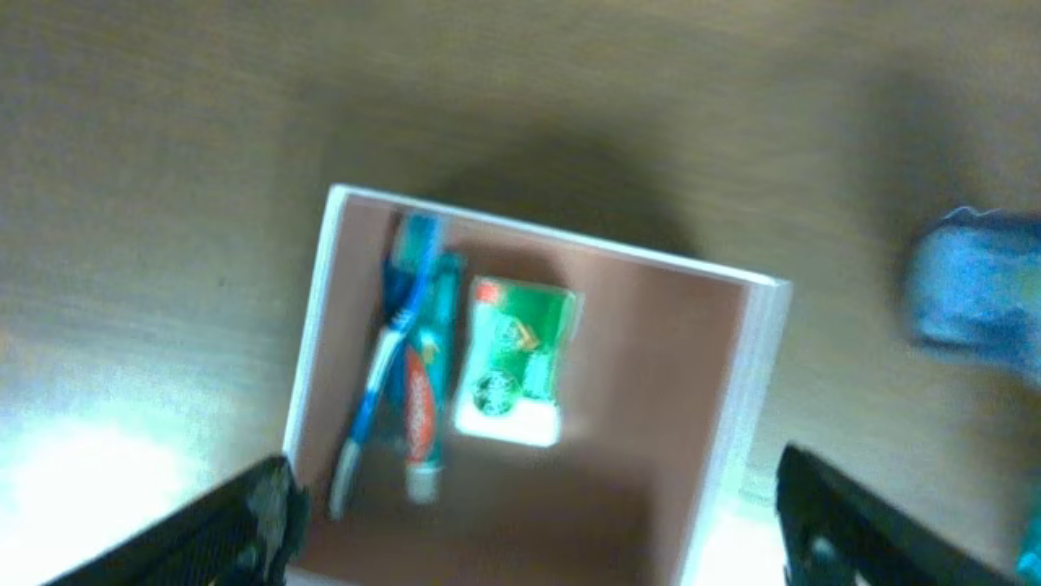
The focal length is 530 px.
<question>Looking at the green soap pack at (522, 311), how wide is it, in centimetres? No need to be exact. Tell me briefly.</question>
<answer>About 5 cm across.</answer>
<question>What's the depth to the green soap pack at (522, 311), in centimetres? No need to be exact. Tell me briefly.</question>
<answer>29 cm or so.</answer>
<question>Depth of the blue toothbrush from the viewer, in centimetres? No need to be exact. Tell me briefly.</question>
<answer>Estimated at 30 cm.</answer>
